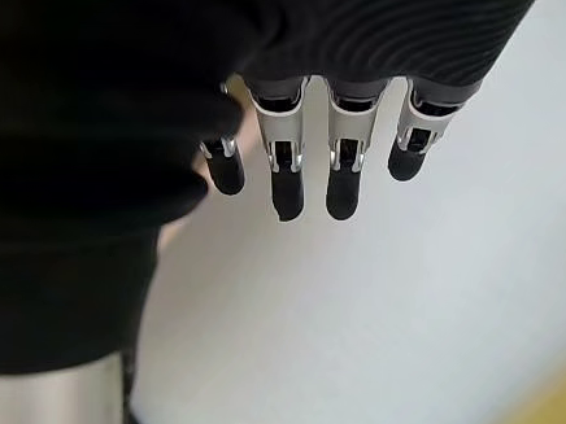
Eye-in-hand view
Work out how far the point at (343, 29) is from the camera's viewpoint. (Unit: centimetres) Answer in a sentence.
It's roughly 6.3 cm from the lens.
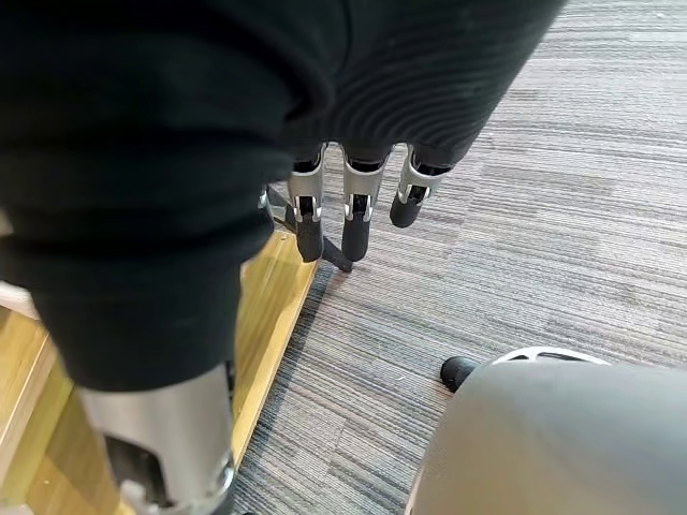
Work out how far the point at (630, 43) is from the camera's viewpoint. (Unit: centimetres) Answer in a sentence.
It's roughly 56.9 cm from the lens.
